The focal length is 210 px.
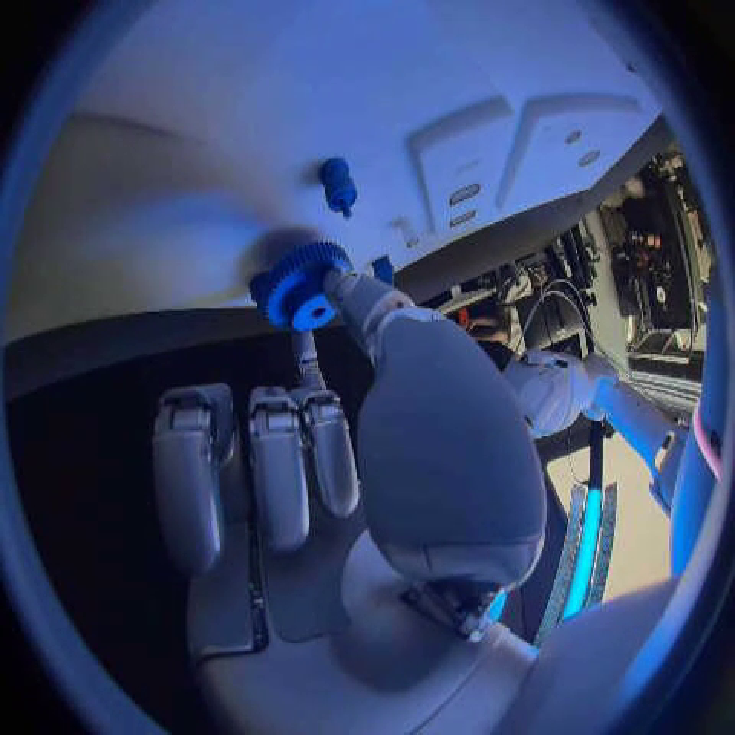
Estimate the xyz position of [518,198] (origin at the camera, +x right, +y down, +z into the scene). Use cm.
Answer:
(14.4, -12.5, 13.4)

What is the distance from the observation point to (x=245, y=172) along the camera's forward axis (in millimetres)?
58

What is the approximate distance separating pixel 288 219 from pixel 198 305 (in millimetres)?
91

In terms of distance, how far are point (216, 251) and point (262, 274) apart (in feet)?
0.140

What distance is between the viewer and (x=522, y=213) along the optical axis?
0.586 feet

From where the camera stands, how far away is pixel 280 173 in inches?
2.66

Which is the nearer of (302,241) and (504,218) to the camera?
(302,241)

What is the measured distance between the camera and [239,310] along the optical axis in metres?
0.170

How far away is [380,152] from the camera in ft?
0.248

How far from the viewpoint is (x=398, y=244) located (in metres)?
0.180

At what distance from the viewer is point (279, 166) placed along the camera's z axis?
64 millimetres

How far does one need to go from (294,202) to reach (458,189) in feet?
0.335

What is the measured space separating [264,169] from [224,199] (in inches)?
0.79

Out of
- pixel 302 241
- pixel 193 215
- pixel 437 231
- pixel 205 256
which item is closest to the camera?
pixel 193 215

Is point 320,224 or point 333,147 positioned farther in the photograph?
point 320,224

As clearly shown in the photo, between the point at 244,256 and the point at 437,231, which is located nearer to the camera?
the point at 244,256

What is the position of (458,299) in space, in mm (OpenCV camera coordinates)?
(718, -404, 1412)

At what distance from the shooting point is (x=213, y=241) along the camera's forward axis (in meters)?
0.081

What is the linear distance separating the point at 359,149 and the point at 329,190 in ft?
0.067

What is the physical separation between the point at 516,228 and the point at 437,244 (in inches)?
5.93

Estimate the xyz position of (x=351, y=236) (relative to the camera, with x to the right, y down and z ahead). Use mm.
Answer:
(-8, -76, 139)

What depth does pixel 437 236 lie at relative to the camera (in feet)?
0.615

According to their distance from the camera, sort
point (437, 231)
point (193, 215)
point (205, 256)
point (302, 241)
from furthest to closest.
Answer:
1. point (437, 231)
2. point (302, 241)
3. point (205, 256)
4. point (193, 215)
